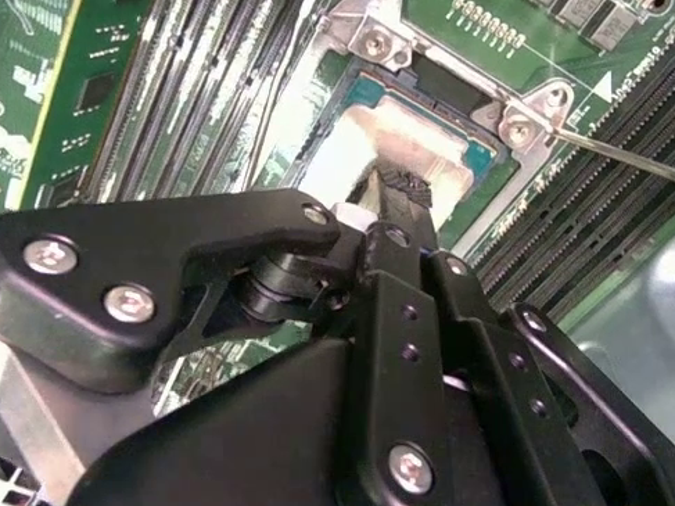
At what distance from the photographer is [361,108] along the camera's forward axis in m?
0.148

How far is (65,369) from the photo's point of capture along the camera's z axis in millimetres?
66

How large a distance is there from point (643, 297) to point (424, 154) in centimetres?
8.9

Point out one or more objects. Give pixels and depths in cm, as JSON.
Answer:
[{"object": "cpu", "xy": [401, 132], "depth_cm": 15.0}]

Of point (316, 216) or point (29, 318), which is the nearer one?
point (29, 318)

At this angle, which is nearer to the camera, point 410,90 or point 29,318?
point 29,318

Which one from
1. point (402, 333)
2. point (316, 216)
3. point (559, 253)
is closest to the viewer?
point (402, 333)

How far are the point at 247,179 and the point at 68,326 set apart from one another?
0.111 meters

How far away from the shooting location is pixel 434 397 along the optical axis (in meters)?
0.076

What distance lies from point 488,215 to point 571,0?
0.066 meters

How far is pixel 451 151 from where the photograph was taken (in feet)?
0.499

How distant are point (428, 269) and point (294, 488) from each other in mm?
72

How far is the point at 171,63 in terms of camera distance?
15.0cm

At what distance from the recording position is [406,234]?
0.126 metres

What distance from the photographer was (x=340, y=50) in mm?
145

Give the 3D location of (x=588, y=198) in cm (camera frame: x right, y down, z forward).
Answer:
(7.5, -1.6, 16.1)

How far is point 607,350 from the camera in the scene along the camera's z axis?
0.590 ft

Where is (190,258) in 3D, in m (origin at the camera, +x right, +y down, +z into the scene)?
(-0.022, 0.001, 0.084)
